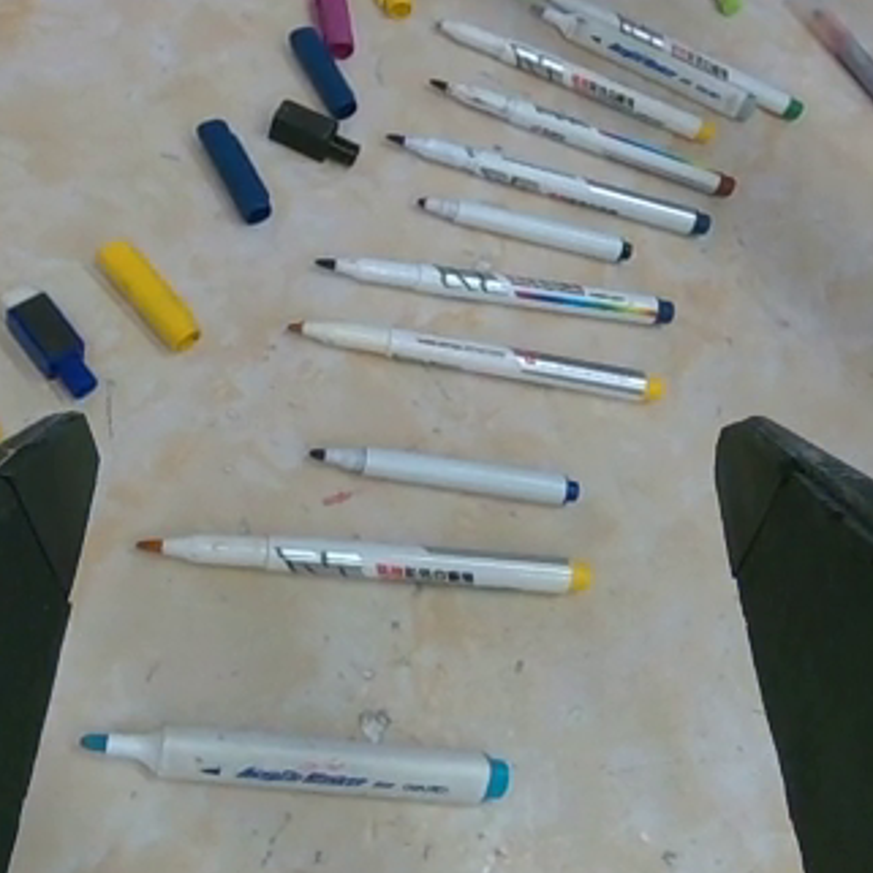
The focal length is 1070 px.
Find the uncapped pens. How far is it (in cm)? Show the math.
Position in the image: (471, 357)
Edges: (289, 327), (659, 389)
Span in the image = sqrt((659 - 289)^2 + (389 - 327)^2) = 375 px
True span ≈ 13.2 cm
Distance from the camera = focal length * true span / span in the image = 1070 * 13.2 / 375 = 37.7 cm
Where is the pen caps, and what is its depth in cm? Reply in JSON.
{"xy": [232, 169], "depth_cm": 37.5}
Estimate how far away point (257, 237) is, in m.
0.373
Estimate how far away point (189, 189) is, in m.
0.377
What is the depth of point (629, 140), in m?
0.443
